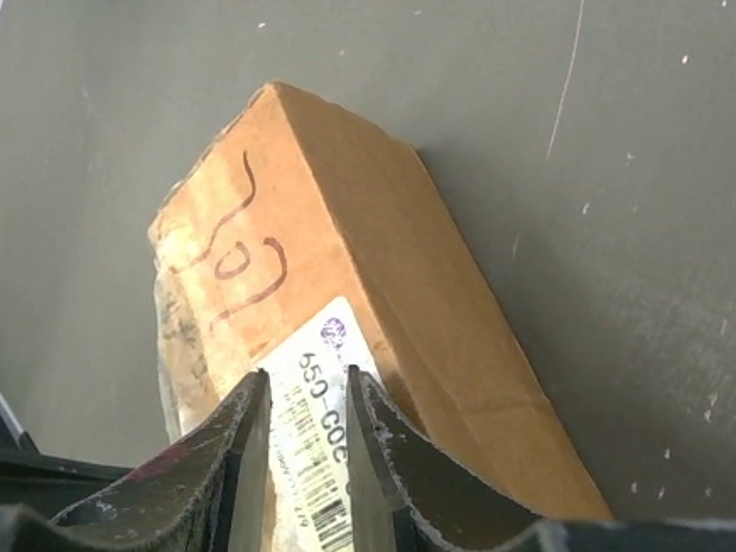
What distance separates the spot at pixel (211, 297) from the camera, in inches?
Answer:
7
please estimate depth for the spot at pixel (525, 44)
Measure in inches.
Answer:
9
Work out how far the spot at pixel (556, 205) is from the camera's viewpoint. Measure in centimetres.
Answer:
21
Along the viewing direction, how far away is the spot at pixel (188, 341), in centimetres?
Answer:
19
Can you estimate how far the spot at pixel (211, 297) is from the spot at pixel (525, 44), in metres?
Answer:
0.13
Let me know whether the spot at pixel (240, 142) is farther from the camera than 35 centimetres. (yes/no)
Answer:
no
